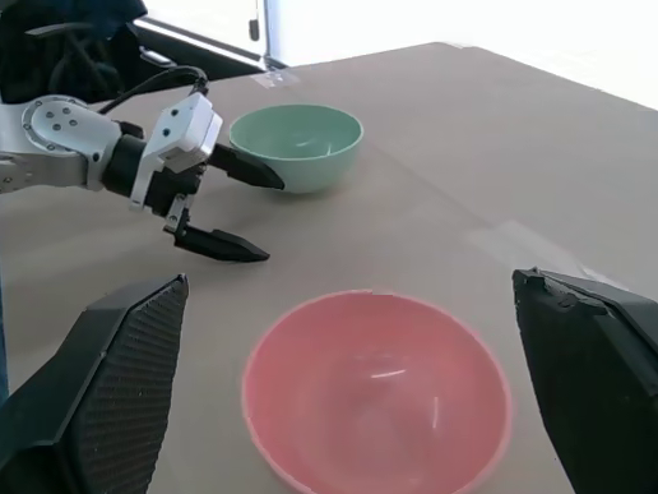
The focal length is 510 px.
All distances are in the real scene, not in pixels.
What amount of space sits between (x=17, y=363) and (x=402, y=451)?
9.82 inches

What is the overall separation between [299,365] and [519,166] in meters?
0.376

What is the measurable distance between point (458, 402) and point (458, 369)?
0.018 metres

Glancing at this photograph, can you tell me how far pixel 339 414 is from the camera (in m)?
0.297

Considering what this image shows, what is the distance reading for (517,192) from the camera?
0.512m

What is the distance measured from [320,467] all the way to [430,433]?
65 mm

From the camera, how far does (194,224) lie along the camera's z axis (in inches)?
17.62

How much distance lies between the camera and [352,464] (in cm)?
27.3

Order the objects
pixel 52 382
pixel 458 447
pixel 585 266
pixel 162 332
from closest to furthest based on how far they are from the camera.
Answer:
pixel 52 382 → pixel 162 332 → pixel 458 447 → pixel 585 266

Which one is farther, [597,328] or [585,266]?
[585,266]

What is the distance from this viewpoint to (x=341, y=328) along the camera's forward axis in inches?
12.35

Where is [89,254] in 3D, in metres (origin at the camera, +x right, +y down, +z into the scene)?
(-0.198, 0.007, 0.405)

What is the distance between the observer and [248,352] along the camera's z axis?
1.090 ft

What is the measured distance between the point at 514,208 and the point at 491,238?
0.192 ft

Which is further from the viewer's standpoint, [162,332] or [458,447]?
[458,447]

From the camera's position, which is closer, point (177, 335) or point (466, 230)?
point (177, 335)

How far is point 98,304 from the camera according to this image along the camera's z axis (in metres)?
0.078

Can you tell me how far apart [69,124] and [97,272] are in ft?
0.378

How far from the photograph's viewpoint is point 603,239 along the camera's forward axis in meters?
0.449

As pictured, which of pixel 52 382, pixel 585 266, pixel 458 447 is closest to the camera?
pixel 52 382

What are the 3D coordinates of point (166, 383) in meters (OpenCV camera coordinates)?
(-0.029, 0.025, 0.090)

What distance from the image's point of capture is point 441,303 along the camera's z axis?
37.6 cm

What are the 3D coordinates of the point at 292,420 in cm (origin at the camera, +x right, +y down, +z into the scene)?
(-2.1, 9.9, 28.9)
